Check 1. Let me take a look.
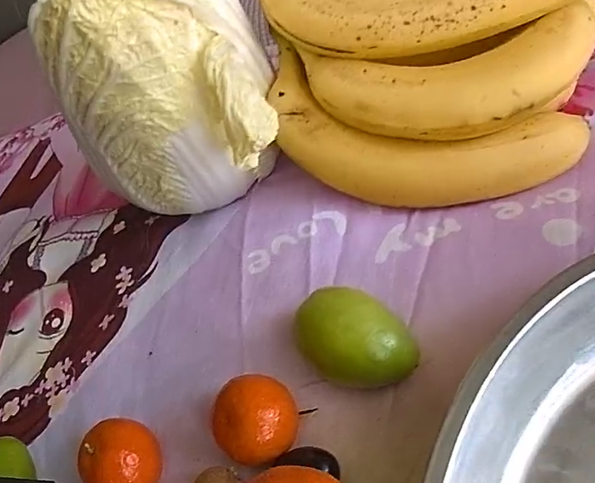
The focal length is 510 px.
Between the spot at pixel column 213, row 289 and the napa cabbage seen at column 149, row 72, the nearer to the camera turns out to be the napa cabbage seen at column 149, row 72.
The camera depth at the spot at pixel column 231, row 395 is 19.6 cm.
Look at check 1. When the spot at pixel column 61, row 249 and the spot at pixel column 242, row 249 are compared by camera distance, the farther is the spot at pixel column 61, row 249.
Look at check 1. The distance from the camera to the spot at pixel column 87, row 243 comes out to 34.4 cm.
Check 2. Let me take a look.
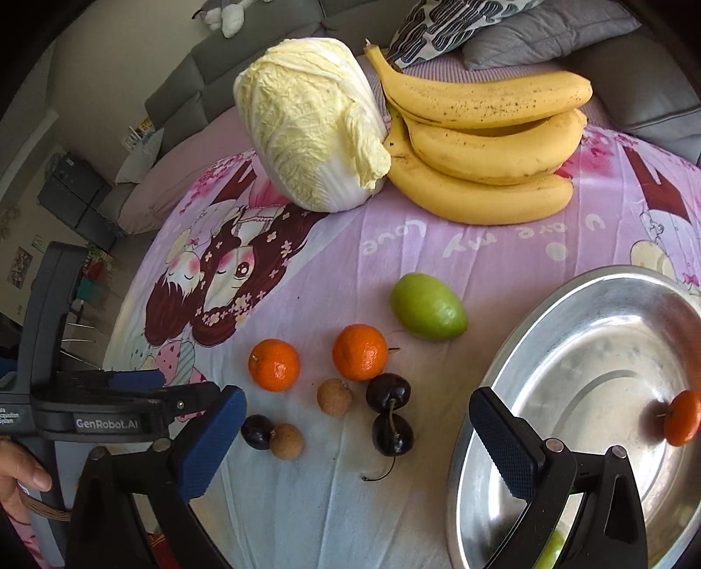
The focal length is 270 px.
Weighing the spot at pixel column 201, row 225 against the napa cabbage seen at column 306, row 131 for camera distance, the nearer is the napa cabbage seen at column 306, row 131.
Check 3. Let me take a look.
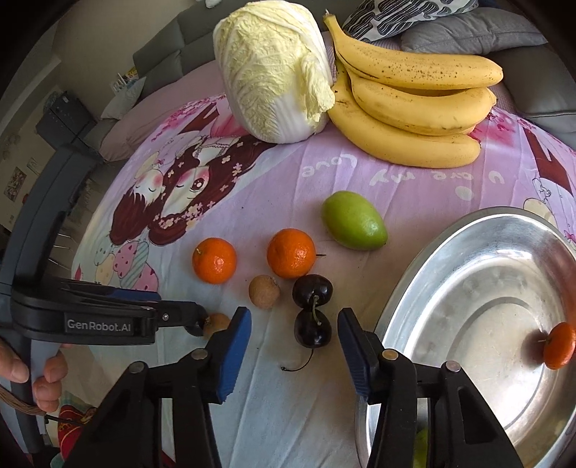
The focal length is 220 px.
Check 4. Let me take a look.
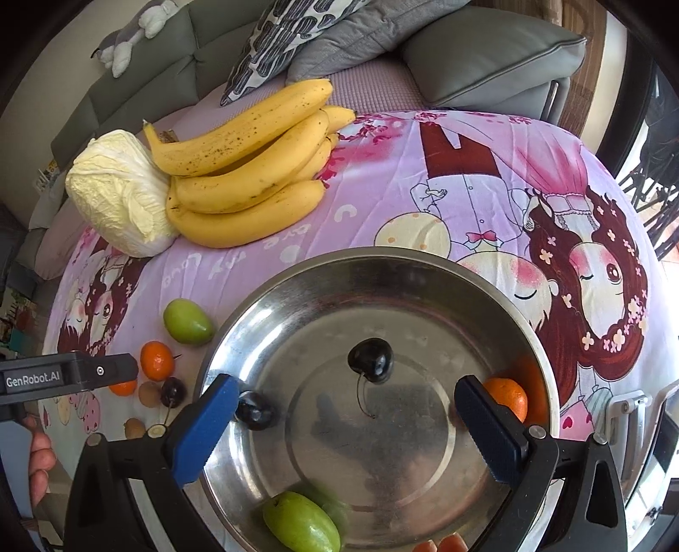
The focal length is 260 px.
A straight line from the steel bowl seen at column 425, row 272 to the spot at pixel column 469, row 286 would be 3.0 cm long.
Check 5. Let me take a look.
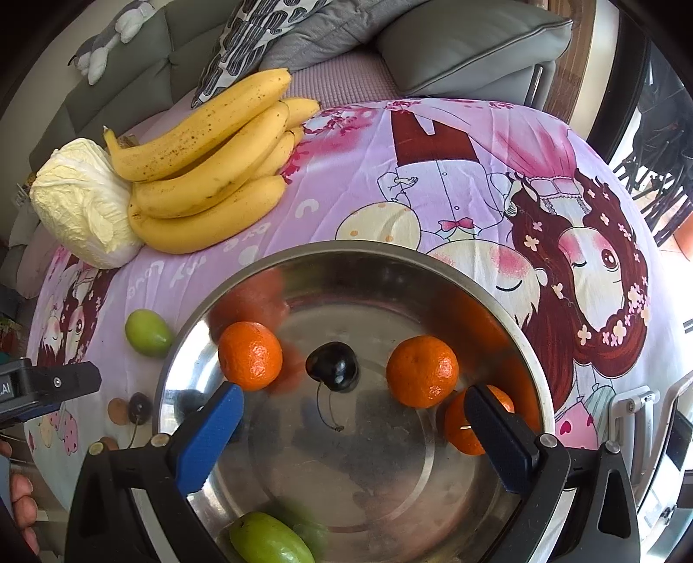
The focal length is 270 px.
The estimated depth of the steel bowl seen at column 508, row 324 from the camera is 11.9 cm.
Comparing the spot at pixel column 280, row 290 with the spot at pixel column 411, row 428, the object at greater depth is the spot at pixel column 280, row 290.
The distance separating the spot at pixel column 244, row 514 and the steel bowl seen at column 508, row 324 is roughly 20.0 cm.
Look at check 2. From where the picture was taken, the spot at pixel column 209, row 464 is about 6.9 cm away.
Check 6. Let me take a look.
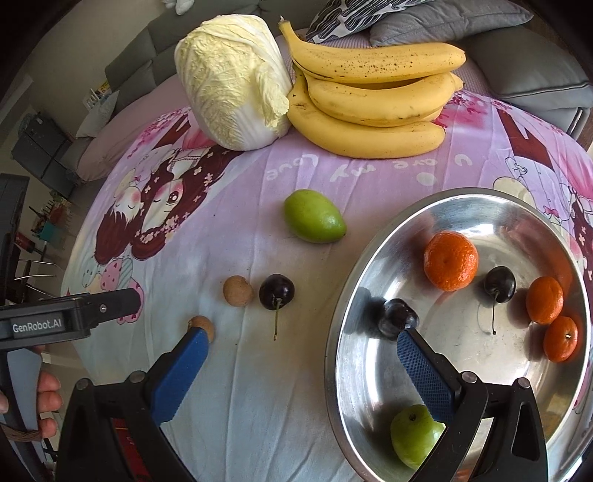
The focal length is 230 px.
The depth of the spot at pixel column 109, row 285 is 25.2 cm.
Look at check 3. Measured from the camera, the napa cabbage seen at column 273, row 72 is 13.4 cm away.
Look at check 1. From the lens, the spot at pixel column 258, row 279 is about 26.1 cm away.
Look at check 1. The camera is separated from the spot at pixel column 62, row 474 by 23.3 cm.
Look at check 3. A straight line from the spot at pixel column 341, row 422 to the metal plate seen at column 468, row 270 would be 14.2 cm long.
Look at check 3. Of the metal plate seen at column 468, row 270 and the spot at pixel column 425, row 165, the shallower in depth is the metal plate seen at column 468, row 270.
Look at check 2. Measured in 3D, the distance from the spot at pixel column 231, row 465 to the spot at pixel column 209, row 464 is 16.0 cm.
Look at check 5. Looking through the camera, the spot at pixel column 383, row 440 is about 13.8 cm away.
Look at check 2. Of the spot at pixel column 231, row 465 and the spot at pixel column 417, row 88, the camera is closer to the spot at pixel column 417, row 88.
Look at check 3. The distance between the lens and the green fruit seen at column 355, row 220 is 14.6 cm.
